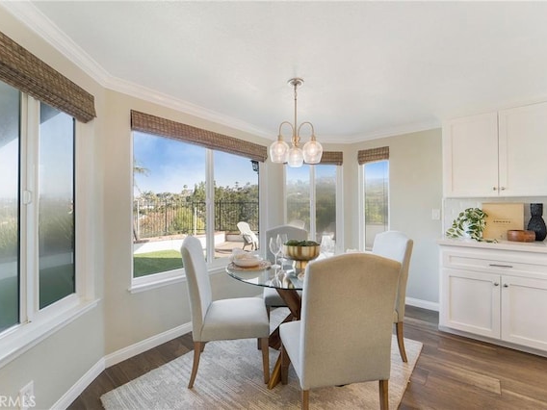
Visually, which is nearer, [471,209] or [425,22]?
[425,22]

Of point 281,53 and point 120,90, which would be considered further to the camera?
point 120,90

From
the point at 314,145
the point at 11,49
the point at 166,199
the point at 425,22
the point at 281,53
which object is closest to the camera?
the point at 11,49

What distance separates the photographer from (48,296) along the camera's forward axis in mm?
1595

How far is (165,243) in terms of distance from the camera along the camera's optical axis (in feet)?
8.48

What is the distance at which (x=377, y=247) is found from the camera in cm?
250

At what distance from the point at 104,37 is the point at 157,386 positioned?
2395mm

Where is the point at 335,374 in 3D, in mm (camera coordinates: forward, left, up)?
(1352, -331, -916)

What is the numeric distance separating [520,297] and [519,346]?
1.49 feet

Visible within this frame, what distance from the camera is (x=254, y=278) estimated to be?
6.19 feet

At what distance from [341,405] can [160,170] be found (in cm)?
249

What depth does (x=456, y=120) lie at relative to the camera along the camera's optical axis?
2846 millimetres

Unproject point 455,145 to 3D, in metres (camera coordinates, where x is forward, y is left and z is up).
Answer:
(2.87, -2.04, 0.67)

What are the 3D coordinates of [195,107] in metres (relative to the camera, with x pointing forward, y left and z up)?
(2.63, 0.84, 1.04)

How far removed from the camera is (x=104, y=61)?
179cm

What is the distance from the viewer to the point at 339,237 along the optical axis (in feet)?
12.6

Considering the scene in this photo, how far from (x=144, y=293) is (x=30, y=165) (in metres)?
1.35

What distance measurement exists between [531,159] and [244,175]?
120 inches

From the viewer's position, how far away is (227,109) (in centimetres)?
275

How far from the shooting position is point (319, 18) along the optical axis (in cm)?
138

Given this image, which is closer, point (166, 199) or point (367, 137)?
point (166, 199)

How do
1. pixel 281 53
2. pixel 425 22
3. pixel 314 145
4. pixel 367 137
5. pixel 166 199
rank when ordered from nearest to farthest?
1. pixel 425 22
2. pixel 281 53
3. pixel 314 145
4. pixel 166 199
5. pixel 367 137

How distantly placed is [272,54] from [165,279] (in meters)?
2.20
